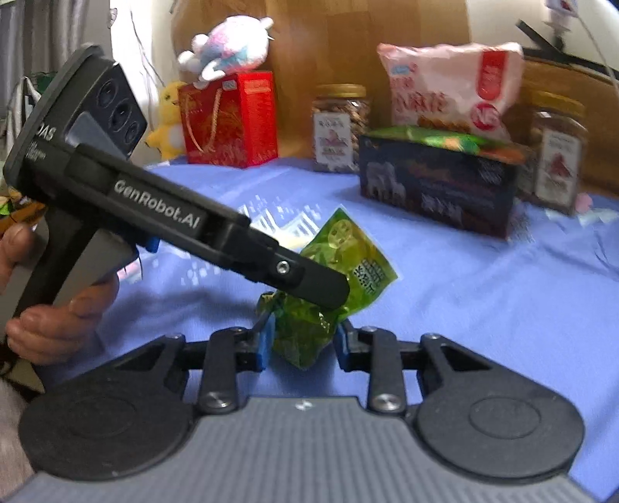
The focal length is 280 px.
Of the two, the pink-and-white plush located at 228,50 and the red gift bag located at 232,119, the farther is the red gift bag.
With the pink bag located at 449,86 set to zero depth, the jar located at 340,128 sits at 11 centimeters.
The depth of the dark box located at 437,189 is 28 centimeters.
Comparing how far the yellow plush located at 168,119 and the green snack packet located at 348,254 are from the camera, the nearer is the green snack packet.
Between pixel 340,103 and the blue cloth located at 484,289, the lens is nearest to the blue cloth located at 484,289.
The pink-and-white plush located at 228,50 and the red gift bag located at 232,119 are 14 centimeters apart.
